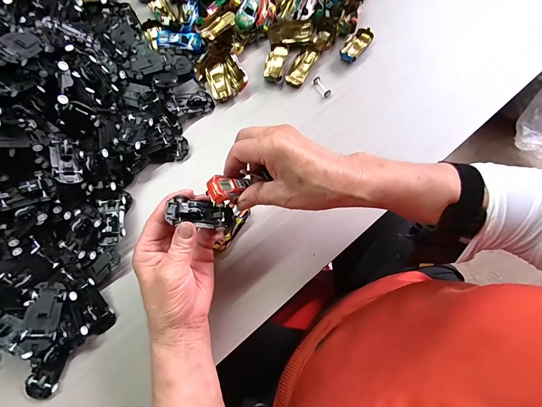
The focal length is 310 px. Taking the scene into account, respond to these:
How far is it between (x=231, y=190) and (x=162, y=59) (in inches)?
9.06

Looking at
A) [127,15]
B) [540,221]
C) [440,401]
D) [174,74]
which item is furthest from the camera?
[127,15]

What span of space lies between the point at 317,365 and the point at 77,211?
0.309 meters

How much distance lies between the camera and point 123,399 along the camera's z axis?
13.34 inches

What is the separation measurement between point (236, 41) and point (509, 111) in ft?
3.820

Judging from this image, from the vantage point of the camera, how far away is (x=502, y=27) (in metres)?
0.721

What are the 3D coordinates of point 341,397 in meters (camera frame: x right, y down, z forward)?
(0.054, 0.149, 0.236)

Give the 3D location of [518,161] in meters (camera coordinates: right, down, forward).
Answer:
(1.003, -0.168, 1.241)

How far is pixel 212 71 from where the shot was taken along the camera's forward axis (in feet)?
1.428

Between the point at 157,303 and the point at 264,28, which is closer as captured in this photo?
the point at 157,303

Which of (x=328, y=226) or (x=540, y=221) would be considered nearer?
(x=540, y=221)

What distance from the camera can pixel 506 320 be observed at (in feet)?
0.622

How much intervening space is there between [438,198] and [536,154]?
124.1 cm

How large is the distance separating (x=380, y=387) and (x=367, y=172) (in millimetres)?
164

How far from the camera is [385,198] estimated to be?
0.859 feet

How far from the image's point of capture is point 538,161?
1.183 metres

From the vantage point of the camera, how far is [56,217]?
1.113 feet

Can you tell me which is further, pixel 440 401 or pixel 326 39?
pixel 326 39

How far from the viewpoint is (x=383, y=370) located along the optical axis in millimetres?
231

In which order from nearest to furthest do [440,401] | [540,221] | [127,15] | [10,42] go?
[440,401]
[540,221]
[10,42]
[127,15]

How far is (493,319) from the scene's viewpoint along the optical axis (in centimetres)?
19.4

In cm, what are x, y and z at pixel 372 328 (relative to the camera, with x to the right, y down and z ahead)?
(10.0, 12.4, 30.3)

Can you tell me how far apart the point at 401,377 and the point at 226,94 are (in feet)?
1.257
